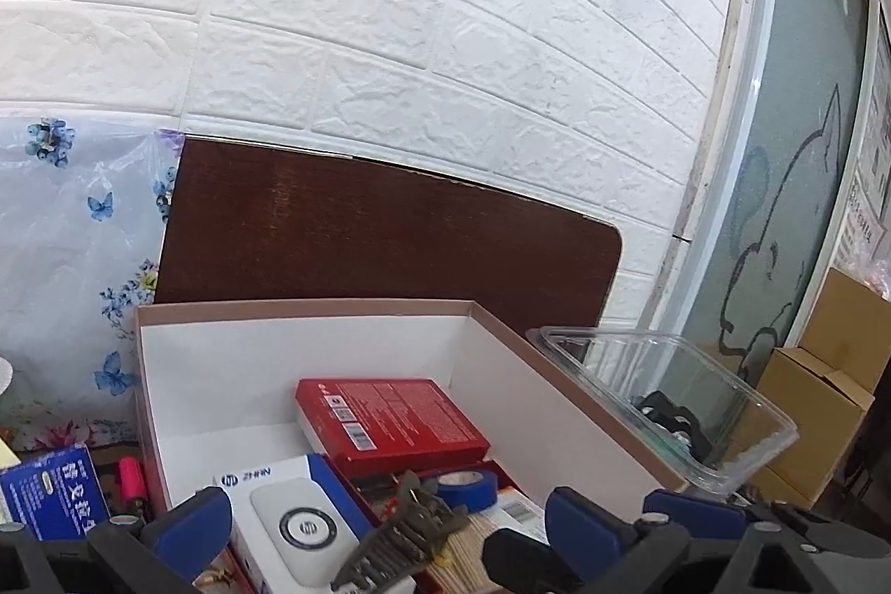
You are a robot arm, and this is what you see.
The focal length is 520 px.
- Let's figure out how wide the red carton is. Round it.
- 6 in
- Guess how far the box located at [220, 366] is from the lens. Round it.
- 15 in
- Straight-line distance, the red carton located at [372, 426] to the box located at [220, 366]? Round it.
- 5 in
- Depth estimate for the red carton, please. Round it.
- 15 in
